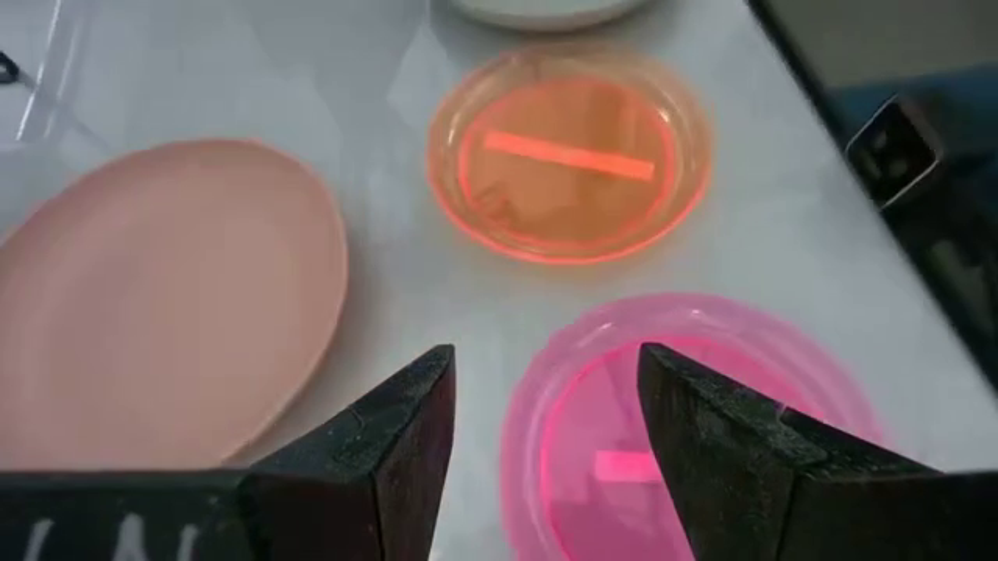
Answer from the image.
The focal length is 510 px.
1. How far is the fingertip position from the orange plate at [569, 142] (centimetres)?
22.0 centimetres.
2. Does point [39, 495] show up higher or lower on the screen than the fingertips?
Lower.
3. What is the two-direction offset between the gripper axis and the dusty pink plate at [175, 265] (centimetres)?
Left 19.6 centimetres / down 3.0 centimetres.
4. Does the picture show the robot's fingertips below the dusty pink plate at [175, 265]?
Yes.
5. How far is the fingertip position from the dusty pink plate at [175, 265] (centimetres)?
26.2 centimetres.
